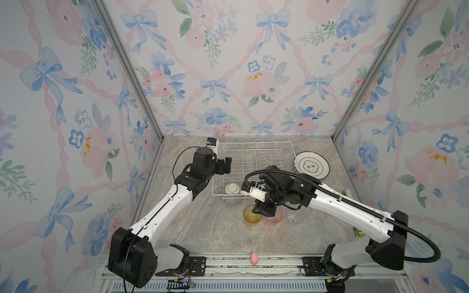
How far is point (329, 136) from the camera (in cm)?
127.1
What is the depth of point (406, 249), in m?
0.456
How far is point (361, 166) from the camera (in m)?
1.006
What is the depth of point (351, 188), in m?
1.016
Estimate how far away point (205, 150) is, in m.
0.624
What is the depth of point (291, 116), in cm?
114.8
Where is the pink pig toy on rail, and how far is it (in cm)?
(254, 258), 76.7 cm
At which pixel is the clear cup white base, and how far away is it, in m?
(230, 201), 0.897 m
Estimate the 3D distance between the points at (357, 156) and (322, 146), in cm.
20.7
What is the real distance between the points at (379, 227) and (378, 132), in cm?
66.5
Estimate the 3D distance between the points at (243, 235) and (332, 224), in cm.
42.6
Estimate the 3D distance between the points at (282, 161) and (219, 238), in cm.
56.0
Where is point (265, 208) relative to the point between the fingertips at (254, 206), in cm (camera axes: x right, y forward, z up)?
2.7, -10.1, 2.4
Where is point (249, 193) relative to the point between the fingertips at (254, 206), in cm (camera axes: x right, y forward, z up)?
-2.9, -8.6, 7.0
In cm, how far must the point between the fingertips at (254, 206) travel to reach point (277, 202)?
15.1
